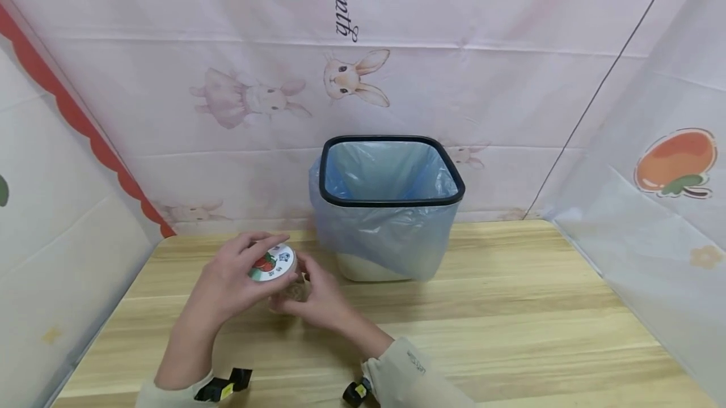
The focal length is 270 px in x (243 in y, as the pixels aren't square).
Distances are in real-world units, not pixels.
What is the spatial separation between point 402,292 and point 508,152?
1.364 ft

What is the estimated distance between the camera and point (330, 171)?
0.481 m

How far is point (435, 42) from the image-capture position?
0.448 meters

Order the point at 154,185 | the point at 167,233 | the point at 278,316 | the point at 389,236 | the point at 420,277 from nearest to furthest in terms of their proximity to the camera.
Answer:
the point at 389,236 → the point at 420,277 → the point at 278,316 → the point at 154,185 → the point at 167,233

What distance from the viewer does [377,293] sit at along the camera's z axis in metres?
0.544

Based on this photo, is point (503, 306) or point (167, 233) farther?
point (167, 233)

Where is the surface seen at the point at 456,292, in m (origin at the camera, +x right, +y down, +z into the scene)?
(0.180, 0.199, 0.554)

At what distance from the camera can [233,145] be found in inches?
20.57

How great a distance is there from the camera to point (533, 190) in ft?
2.235

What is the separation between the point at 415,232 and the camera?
38.1 cm

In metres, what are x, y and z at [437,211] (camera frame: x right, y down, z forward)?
(0.097, 0.011, 0.381)

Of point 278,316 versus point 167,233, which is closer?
point 278,316

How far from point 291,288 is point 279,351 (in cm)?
11.4

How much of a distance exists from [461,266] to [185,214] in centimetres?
63.7

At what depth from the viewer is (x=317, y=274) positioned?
422mm

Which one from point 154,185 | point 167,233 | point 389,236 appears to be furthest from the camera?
point 167,233

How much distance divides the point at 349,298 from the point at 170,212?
45.7 centimetres

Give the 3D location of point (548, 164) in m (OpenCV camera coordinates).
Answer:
(0.419, -0.103, 0.632)

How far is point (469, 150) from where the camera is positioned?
605 mm

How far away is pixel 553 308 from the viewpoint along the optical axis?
1.765 feet

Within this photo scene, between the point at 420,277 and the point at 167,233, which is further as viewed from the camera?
the point at 167,233

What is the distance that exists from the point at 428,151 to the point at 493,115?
0.158 m

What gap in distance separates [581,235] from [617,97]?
0.342 metres
